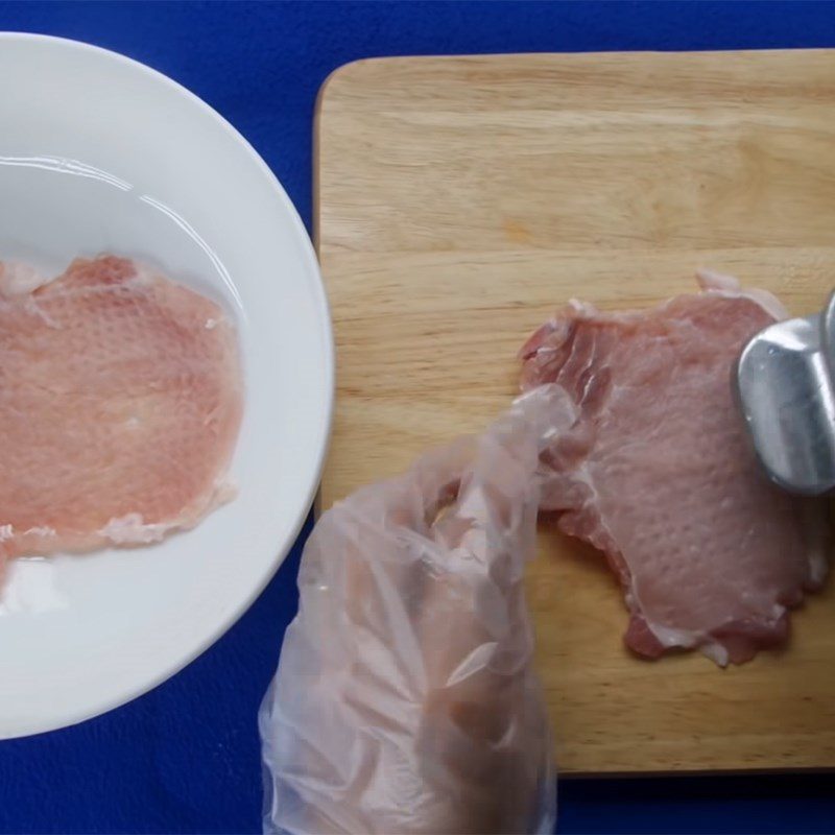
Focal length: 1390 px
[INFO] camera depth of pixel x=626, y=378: 56 cm
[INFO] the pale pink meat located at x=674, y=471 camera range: 55 cm
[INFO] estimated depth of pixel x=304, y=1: 62 cm
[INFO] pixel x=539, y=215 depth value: 56 cm
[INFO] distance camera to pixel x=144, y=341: 53 cm
